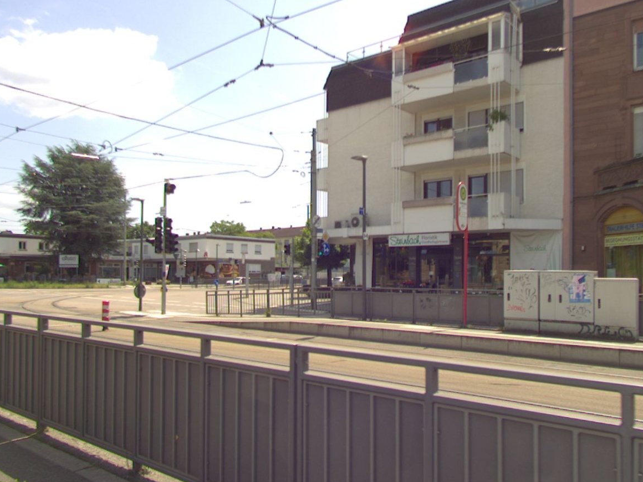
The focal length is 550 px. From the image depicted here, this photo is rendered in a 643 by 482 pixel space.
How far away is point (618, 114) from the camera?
20.9 metres

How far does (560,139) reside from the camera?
72.9 ft

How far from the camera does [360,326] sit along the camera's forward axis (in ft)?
42.9

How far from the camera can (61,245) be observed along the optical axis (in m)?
72.0

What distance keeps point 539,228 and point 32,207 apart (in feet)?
235

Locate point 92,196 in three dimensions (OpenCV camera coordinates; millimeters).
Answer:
(-29154, -5491, 70216)

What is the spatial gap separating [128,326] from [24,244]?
7443 centimetres

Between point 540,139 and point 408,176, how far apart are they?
619 cm

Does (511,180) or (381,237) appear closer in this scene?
(511,180)

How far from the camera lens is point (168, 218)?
2141 cm

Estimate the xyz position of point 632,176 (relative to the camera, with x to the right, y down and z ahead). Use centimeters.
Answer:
(1083, -217, 1949)

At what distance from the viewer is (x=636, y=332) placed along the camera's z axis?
9.66m

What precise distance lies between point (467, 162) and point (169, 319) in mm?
15668

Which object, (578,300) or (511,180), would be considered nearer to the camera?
(578,300)

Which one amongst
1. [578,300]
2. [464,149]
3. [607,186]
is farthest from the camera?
[464,149]

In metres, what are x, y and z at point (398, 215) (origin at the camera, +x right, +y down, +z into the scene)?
(3.45, -1.11, 24.77)

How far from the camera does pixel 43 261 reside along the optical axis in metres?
75.1

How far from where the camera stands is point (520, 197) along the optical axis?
23111 millimetres

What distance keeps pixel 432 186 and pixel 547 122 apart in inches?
203

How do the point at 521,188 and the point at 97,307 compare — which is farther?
the point at 521,188

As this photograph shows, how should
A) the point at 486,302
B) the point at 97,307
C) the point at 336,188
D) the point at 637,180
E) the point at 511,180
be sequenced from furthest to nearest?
the point at 336,188 → the point at 511,180 → the point at 637,180 → the point at 97,307 → the point at 486,302

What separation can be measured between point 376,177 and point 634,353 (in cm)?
1917

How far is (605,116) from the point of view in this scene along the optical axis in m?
21.2
